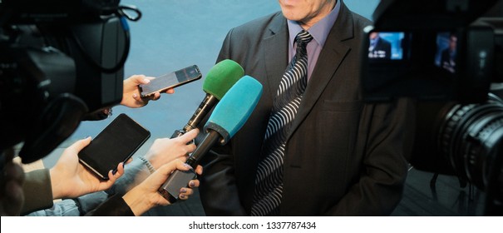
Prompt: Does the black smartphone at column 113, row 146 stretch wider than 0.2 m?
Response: No

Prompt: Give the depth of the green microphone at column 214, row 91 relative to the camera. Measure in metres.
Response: 1.98

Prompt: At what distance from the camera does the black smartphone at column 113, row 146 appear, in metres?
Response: 2.05

